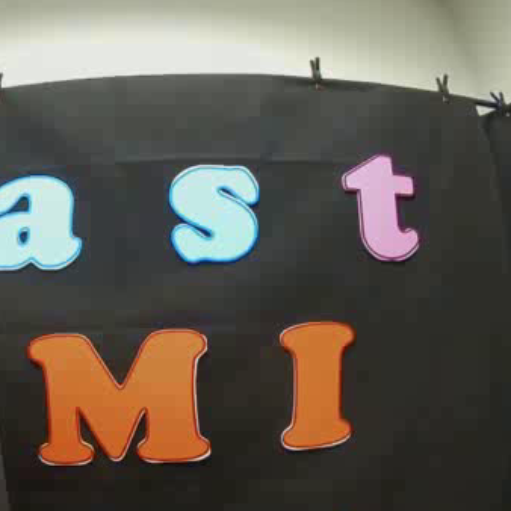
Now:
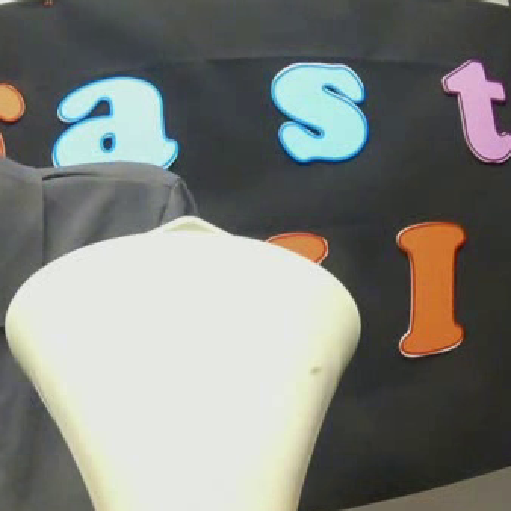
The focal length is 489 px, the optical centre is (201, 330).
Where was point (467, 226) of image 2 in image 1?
[357, 324]
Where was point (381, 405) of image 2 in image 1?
[260, 494]
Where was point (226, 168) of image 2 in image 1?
[121, 266]
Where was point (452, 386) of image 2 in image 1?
[338, 479]
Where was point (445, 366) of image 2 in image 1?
[329, 460]
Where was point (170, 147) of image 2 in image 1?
[74, 244]
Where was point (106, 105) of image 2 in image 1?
[26, 201]
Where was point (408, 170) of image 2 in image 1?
[299, 269]
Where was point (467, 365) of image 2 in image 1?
[355, 459]
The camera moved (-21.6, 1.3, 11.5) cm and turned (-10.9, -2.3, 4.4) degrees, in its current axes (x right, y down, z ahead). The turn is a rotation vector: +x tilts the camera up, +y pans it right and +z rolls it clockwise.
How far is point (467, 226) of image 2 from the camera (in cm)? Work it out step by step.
In image 1: (357, 324)
Lens distortion: too large to triangulate
Depth by eye ≈ 103.1 cm
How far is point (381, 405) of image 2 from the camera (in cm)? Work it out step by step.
In image 1: (260, 494)
Lens distortion: too large to triangulate
Depth by eye ≈ 108.5 cm
